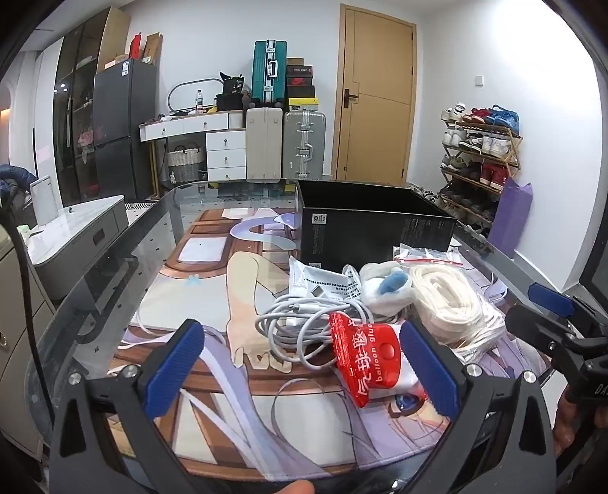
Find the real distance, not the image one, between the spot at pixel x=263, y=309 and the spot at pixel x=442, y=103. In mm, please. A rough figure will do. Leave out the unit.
2572
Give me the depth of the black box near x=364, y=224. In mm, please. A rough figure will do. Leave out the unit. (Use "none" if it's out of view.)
214
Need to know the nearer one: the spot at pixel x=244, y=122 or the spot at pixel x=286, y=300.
spot at pixel x=286, y=300
